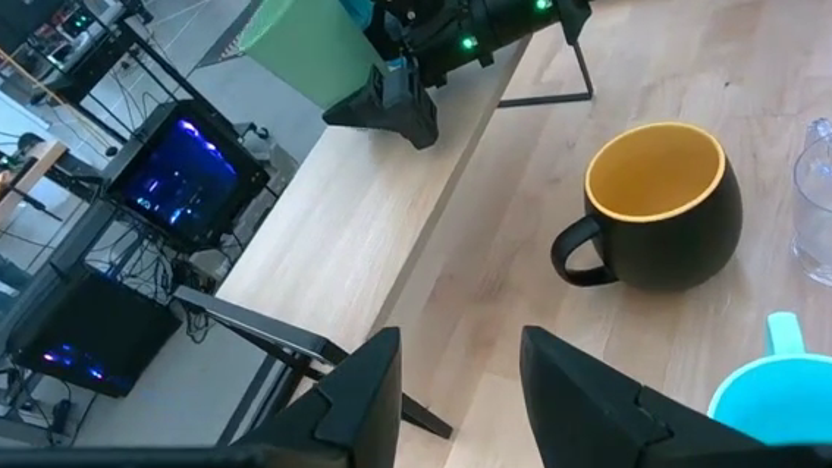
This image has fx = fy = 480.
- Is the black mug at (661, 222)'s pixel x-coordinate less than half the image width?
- no
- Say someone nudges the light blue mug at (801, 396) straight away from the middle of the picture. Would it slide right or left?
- right
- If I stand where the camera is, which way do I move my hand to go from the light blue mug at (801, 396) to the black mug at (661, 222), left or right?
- left
